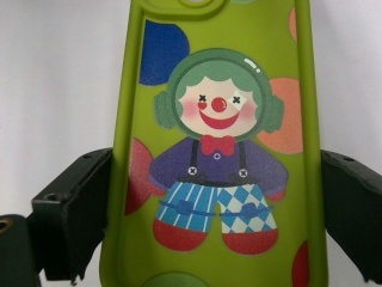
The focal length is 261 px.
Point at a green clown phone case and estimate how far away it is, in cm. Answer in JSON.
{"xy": [221, 148], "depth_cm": 8.7}
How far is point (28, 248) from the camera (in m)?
0.050
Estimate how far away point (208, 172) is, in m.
0.085
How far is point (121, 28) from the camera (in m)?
0.195
